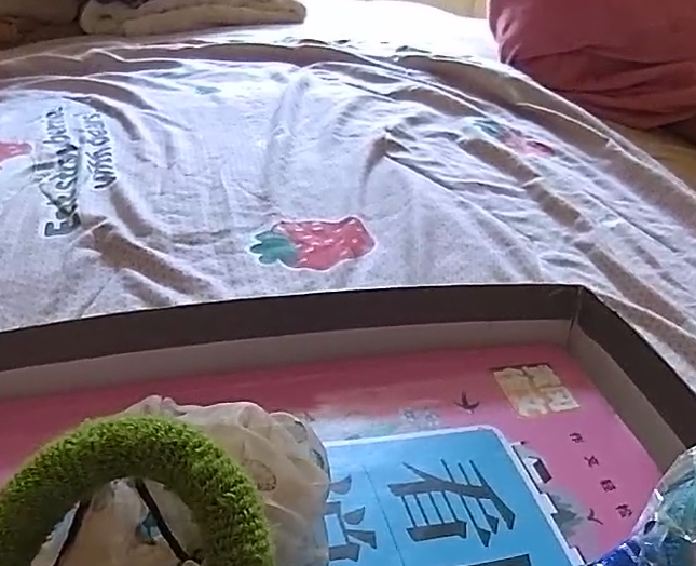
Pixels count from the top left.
Prompt: Between the strawberry-print bedsheet at x=119, y=180 and the spot at x=535, y=310, which is nearer the lens?
Response: spot at x=535, y=310

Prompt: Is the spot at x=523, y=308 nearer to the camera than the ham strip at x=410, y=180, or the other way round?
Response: No ham strip in view

